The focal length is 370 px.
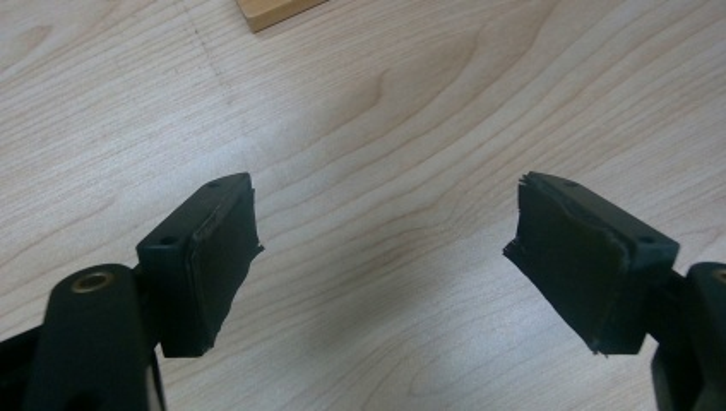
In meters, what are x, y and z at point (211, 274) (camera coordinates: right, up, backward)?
(-0.032, -0.015, -0.079)

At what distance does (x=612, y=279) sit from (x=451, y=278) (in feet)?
0.29

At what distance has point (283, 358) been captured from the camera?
0.15 meters

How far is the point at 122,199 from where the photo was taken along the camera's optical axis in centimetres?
16.3

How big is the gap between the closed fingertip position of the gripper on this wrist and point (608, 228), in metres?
0.06

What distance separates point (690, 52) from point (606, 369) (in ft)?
0.51

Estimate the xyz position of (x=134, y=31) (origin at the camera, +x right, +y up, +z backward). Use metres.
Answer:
(-0.110, 0.084, -0.177)

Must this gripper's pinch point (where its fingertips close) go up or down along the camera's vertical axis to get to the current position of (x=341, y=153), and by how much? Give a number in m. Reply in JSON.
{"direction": "up", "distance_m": 0.019}

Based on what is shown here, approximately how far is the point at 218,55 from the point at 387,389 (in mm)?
167

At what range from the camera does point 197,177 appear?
165mm

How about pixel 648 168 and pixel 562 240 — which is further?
pixel 648 168

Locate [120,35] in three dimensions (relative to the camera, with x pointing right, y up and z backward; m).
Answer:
(-0.116, 0.082, -0.177)

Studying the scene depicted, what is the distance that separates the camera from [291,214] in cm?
16.2

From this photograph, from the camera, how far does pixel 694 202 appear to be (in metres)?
0.17

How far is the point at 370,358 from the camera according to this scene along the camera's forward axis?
152 mm

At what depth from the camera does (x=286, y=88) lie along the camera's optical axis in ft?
0.57

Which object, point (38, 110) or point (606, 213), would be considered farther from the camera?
point (38, 110)

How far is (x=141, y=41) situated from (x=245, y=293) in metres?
0.13

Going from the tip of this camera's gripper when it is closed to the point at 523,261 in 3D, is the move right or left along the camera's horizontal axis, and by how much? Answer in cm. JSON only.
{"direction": "right", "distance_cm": 4.0}

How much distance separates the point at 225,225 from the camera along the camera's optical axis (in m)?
0.09

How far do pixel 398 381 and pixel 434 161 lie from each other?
3.70 inches

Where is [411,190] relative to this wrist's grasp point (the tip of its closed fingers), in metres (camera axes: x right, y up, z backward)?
(0.017, 0.002, -0.057)

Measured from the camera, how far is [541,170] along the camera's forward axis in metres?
0.17

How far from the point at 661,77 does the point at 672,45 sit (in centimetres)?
1.9

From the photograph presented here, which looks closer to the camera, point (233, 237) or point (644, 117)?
point (233, 237)
